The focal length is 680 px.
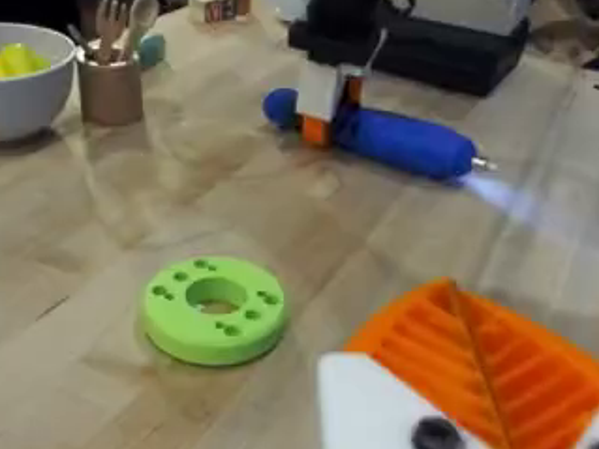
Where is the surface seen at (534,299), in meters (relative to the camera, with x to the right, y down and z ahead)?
(0.163, 0.053, 0.477)

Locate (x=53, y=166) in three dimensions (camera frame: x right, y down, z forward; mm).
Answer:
(-209, -49, 581)

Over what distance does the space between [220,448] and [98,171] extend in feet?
1.018

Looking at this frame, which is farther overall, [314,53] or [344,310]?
[314,53]

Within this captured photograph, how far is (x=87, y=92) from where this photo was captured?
0.641m

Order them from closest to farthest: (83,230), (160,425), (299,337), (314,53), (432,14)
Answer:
(160,425) → (299,337) → (83,230) → (314,53) → (432,14)

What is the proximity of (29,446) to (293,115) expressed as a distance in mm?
401

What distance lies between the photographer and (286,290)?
1.520 feet

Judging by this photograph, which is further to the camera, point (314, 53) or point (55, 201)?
point (314, 53)

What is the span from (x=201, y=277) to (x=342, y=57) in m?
0.245

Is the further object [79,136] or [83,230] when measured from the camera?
[79,136]

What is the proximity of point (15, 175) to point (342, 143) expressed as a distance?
0.286m

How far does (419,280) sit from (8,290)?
0.911 ft

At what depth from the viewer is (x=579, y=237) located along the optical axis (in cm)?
55.5

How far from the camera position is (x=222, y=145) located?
0.643 m

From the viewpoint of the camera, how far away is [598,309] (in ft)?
1.563

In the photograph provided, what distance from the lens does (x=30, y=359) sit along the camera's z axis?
387 mm

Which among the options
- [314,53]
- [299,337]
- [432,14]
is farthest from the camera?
[432,14]

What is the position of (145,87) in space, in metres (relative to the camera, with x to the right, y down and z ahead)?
(-0.165, -0.146, 0.743)

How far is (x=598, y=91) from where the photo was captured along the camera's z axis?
0.857m

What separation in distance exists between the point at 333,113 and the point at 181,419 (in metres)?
0.340

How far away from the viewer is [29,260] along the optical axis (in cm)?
46.7

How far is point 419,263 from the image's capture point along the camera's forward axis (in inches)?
19.83
